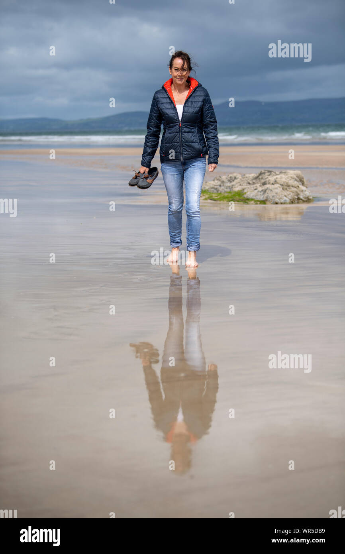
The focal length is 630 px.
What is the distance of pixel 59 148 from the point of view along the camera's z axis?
40.8 m

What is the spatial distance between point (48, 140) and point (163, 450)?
5958cm

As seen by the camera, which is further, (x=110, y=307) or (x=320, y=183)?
(x=320, y=183)

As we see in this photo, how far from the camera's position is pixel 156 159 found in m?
24.2

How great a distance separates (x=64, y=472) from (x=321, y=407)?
122 centimetres

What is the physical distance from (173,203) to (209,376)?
334cm

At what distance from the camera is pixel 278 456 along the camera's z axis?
249 centimetres

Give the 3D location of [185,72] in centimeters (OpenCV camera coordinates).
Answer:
(11, -185, 572)

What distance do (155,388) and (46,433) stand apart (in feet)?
2.13

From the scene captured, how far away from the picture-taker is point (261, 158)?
2770 centimetres

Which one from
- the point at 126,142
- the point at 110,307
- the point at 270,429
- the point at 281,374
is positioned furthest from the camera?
the point at 126,142

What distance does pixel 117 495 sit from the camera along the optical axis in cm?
225

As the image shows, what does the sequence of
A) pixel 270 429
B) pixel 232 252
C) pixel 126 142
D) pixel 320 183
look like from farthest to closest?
1. pixel 126 142
2. pixel 320 183
3. pixel 232 252
4. pixel 270 429

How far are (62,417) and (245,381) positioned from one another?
949 mm

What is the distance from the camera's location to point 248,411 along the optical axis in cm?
287

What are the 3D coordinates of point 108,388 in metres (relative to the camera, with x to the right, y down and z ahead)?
(-0.31, 0.55, 3.10)

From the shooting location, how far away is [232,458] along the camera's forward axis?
248cm

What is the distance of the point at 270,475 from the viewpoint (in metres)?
2.37

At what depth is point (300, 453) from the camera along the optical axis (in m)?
2.51

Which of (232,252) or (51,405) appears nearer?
(51,405)

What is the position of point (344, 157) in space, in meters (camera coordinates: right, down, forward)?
(7.05, -4.88, 25.91)

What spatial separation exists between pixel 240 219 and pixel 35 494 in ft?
24.3

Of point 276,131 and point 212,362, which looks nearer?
point 212,362
